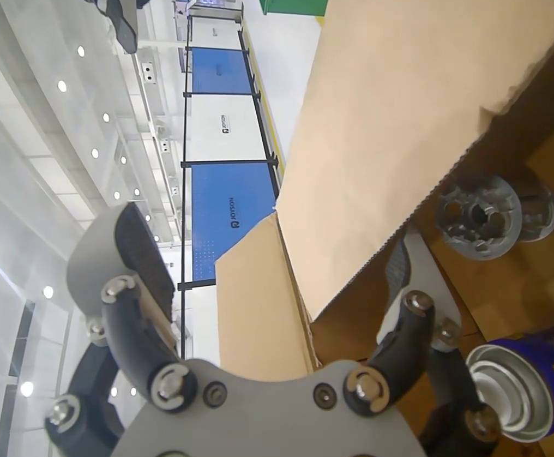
[request] Check whether the distance from the camera to the blue can at (541, 380) exceeds 0.05 m. Reply YES or NO.
[reply] YES
[request] Measure how far the blue can at (541, 380) and the grey hub at (476, 215) are from each other.
[reply] approx. 0.10 m
[request] Checking: how far is the grey hub at (476, 215) from my camera right now?
[reply] approx. 0.16 m
[request] What's the depth to the surface at (66, 119)?
[reply] approx. 7.06 m
[request] Which would the camera see as farther away: the surface at (136, 174) or the surface at (222, 46)?
[reply] the surface at (136, 174)
[request] Tell me the distance between the camera and the surface at (2, 204).
[reply] approx. 6.23 m
